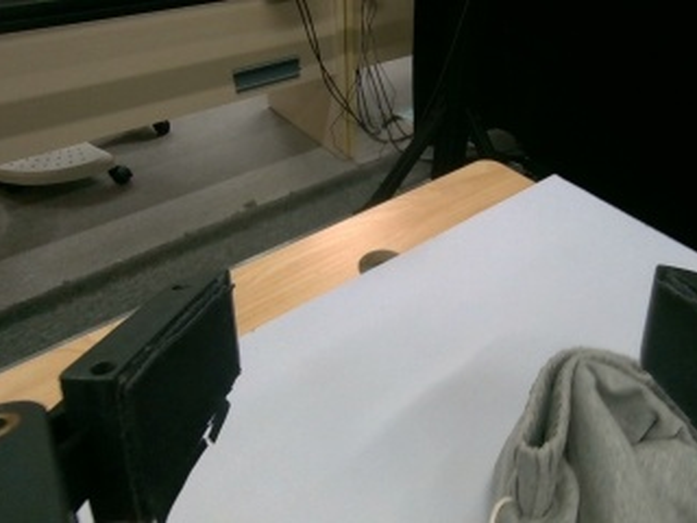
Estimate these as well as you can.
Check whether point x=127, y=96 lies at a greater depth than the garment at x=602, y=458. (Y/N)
Y

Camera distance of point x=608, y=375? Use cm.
Point x=608, y=375 sits about 25 centimeters away.

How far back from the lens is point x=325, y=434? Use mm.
Approximately 323 millimeters.

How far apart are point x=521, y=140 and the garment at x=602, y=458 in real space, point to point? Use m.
Best guess: 1.37 meters.

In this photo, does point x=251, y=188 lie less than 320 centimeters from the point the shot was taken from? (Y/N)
Y

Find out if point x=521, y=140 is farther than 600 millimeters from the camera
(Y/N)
Y

